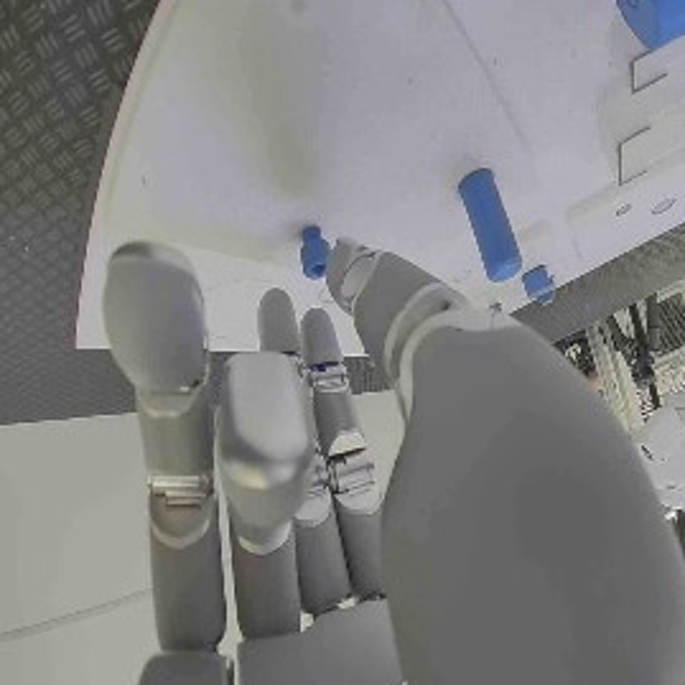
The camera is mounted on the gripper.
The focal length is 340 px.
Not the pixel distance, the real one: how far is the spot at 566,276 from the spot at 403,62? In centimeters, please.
29.4 centimeters

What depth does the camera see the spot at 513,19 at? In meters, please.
0.085 meters

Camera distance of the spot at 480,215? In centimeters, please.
13.1 centimeters

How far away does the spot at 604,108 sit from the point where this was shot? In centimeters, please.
11.5 centimeters

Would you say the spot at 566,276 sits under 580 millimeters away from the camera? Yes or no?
yes

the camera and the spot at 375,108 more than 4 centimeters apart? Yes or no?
yes

